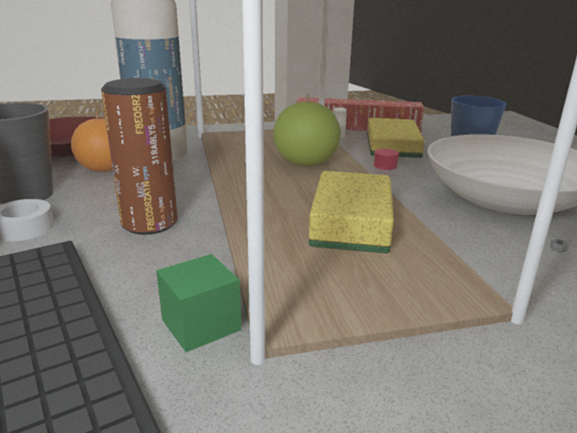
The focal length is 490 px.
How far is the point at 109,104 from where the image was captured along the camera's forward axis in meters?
0.407

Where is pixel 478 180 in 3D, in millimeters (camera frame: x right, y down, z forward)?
(182, -34, 469)

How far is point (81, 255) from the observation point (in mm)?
423

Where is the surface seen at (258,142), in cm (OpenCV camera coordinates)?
(-1.5, -3.7, 24.5)

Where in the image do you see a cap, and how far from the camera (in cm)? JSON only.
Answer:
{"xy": [385, 159], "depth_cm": 62.1}

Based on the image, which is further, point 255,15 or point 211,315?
point 211,315

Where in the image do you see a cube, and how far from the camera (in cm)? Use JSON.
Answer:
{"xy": [199, 301], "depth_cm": 30.6}

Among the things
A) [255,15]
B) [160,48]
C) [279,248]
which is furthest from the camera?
[160,48]

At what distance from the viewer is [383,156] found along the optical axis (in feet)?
2.037

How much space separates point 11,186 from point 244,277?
0.281m

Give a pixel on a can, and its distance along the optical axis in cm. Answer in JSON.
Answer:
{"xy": [141, 154], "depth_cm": 42.2}

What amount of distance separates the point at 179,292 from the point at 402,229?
23.6cm

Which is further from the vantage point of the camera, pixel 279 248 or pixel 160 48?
pixel 160 48

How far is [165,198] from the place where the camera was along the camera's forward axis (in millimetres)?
450

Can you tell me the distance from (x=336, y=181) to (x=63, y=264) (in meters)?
0.251

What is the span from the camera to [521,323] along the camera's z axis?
346 mm

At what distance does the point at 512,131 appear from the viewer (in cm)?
80.6

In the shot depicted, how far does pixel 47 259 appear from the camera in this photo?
385mm

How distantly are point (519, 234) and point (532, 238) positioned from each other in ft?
0.538

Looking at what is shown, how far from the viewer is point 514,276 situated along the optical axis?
403 mm
